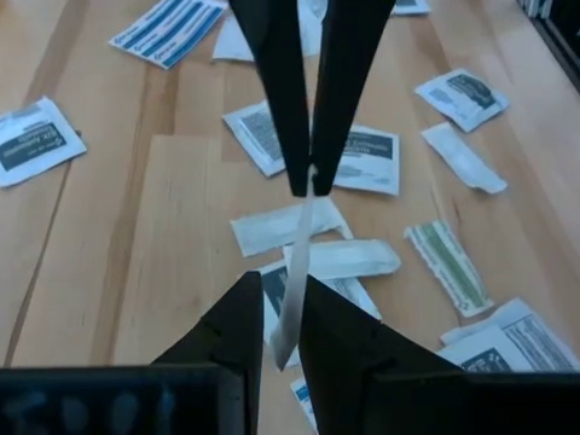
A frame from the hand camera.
> Which of the image's two halves, right or left, should you print if you want the blue-striped strip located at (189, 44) out of the print?
a. left
b. right
b
> Taking leftward in the camera view as positive, is the sideways position of the blue-striped strip minus that of the gripper positive or negative?
a. positive
b. negative
a
> Would turning the camera to the left make the white packet located at (28, 139) drift toward the edge of the frame?
a. yes
b. no
b
> Suppose the picture were reflected as in a mirror. Where would the gripper sit relative to the white packet located at (28, 139), right or left?
a. right
b. left
b
